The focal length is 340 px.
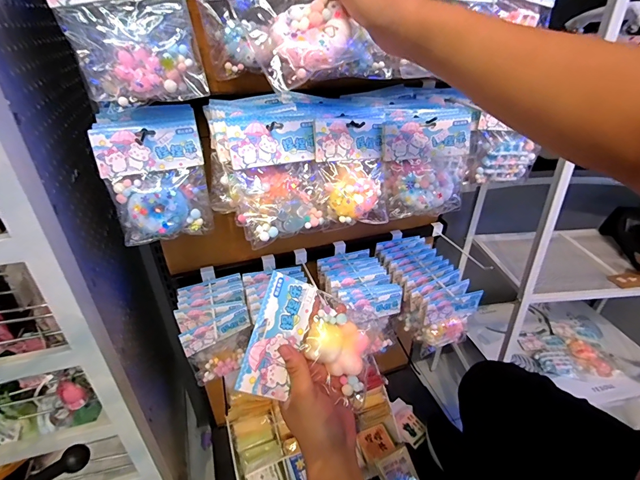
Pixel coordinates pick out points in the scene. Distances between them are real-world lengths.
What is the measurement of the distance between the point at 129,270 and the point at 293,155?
0.582 m

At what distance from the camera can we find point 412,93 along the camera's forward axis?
618mm

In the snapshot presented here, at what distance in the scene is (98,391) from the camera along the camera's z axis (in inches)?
19.42

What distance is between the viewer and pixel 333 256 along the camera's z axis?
0.791m

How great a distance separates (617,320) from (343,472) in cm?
121.1

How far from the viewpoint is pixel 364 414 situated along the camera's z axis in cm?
90.8

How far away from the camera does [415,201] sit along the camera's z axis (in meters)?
0.554

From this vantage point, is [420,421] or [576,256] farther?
[420,421]

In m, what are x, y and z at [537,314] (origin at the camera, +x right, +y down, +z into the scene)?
(0.713, 0.243, 1.129)

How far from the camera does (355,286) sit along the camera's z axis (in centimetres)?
70.6

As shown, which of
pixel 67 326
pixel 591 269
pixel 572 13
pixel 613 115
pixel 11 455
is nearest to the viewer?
pixel 613 115

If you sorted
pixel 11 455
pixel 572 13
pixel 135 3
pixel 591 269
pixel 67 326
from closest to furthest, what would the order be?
pixel 135 3
pixel 67 326
pixel 11 455
pixel 572 13
pixel 591 269

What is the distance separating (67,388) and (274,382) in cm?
41.7

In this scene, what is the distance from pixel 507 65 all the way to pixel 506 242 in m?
0.760

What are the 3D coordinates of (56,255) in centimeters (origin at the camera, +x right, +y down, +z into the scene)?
(-29.3, 1.7, 38.4)

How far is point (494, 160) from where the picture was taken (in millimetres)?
640

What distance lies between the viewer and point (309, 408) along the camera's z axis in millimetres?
346

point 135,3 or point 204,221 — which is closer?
point 135,3

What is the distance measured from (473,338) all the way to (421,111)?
81.0 cm

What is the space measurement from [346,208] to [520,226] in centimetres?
70.4

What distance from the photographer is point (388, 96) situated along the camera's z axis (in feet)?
1.990

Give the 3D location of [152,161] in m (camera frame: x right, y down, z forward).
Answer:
(-0.223, -0.104, 0.459)

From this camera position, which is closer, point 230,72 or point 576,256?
point 230,72
